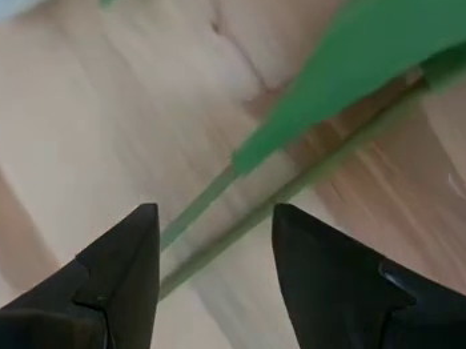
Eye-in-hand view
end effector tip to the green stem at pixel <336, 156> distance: 43 millimetres
